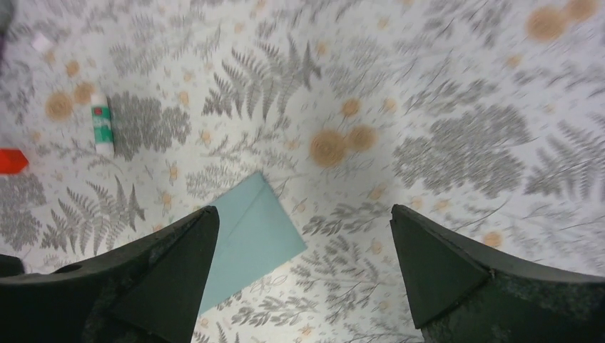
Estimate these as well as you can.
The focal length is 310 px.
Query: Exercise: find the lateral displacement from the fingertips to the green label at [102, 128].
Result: Left: 25.5 centimeters
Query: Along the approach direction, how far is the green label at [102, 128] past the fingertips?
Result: ~20.9 centimeters
